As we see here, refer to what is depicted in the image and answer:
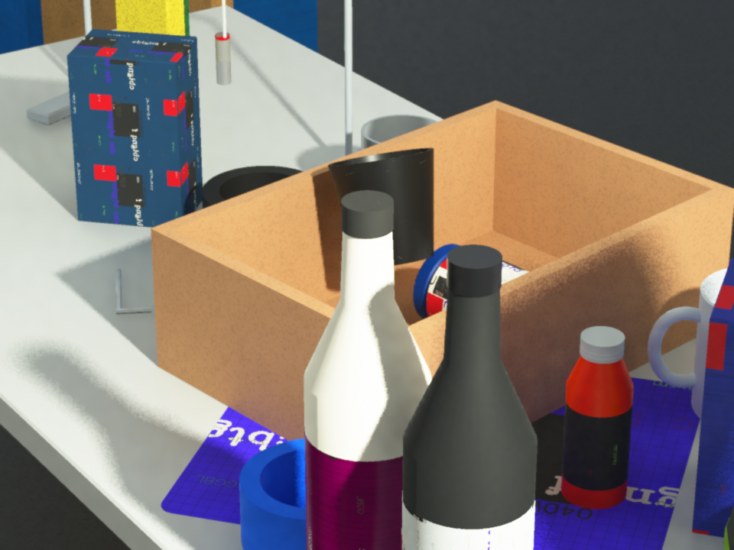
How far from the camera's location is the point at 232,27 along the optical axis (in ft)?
7.673

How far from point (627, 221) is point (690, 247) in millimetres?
107

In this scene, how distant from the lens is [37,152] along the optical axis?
2.020 m

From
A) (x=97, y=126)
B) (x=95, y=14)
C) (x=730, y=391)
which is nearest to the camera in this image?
(x=730, y=391)

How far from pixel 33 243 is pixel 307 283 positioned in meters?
0.280

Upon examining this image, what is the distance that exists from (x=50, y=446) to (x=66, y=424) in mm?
28

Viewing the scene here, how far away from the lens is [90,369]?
1.635m

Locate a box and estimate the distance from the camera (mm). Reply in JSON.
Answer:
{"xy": [135, 127], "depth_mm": 1826}

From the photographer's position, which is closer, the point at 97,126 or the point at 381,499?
the point at 381,499

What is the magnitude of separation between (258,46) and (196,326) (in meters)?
0.761

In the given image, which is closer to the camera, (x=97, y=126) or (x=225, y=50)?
(x=97, y=126)

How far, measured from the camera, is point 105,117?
1.827 metres

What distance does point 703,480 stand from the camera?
1.408 metres

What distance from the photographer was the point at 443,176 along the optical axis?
1.783m

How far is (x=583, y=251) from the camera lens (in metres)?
1.548

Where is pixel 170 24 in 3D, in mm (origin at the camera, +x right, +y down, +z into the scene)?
(-189, -240, 2000)

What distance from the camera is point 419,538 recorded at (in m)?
1.181

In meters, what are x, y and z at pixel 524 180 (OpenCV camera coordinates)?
(0.136, -0.082, 1.804)
